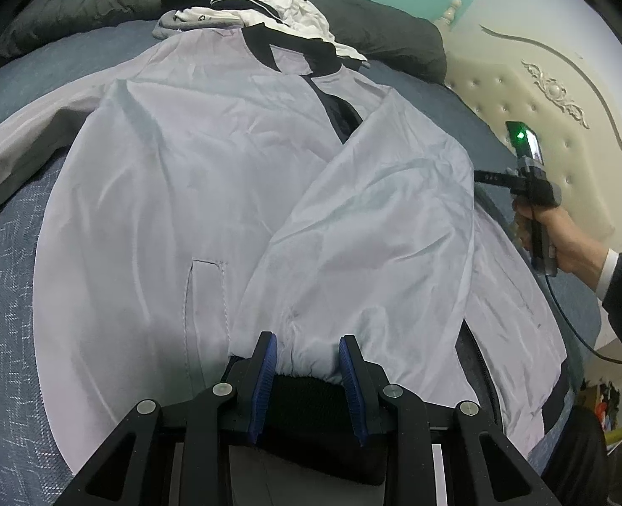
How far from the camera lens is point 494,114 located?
0.755 m

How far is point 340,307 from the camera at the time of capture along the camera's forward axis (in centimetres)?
12.4

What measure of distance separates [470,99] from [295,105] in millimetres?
1085

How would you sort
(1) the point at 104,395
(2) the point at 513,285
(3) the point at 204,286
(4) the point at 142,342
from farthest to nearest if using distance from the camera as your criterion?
(2) the point at 513,285
(3) the point at 204,286
(4) the point at 142,342
(1) the point at 104,395

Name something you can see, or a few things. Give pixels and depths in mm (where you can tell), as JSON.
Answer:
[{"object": "pale lilac jacket", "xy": [159, 204], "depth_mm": 114}, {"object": "cream tufted headboard", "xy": [558, 112]}]

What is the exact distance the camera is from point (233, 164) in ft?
0.501

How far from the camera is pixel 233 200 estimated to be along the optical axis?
141 mm

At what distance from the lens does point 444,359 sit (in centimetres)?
12.9

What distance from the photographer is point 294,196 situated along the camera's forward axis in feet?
0.539

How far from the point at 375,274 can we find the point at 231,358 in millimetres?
88

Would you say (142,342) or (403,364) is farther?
(403,364)

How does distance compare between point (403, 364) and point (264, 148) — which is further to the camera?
point (264, 148)

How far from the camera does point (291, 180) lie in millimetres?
170

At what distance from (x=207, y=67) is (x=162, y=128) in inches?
5.98

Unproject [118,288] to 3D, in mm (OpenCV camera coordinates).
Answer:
(-79, 13, 84)

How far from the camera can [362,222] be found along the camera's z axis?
6.20 inches

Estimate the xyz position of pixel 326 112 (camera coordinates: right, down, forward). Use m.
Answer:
(0.017, -0.151, 0.250)

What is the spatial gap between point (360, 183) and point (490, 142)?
82.5 centimetres
